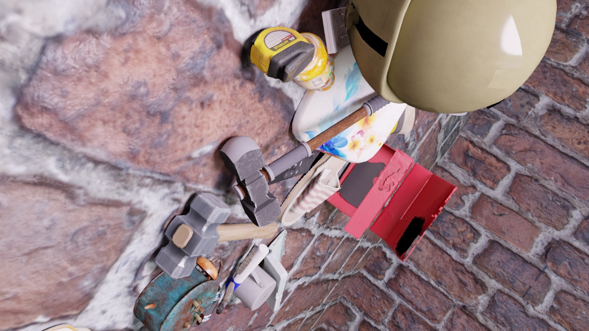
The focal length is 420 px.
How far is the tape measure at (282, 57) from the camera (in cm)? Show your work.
Edges: (259, 31), (303, 70)
True size parallel to the image plane: about 6.7 cm
Size in pixels = sqrt((303 - 259)^2 + (70 - 31)^2) = 59 px
Depth = focal length * true size / size in pixels = 420 * 6.7 / 59 = 47.7 cm
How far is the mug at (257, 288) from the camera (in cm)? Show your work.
Edges: (269, 275), (243, 303)
True size parallel to the image plane: about 8.2 cm
Size in pixels = sqrt((269 - 243)^2 + (303 - 275)^2) = 38 px
Depth = focal length * true size / size in pixels = 420 * 8.2 / 38 = 90.6 cm
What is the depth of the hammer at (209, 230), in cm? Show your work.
Edges: (166, 273), (275, 223)
True size parallel to the image plane: about 20.2 cm
Size in pixels = sqrt((275 - 166)^2 + (273 - 223)^2) = 120 px
Depth = focal length * true size / size in pixels = 420 * 20.2 / 120 = 70.7 cm
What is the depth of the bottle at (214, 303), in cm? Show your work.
Edges: (220, 282), (195, 326)
True size parallel to the image plane: about 9.2 cm
Size in pixels = sqrt((220 - 195)^2 + (326 - 282)^2) = 51 px
Depth = focal length * true size / size in pixels = 420 * 9.2 / 51 = 75.8 cm
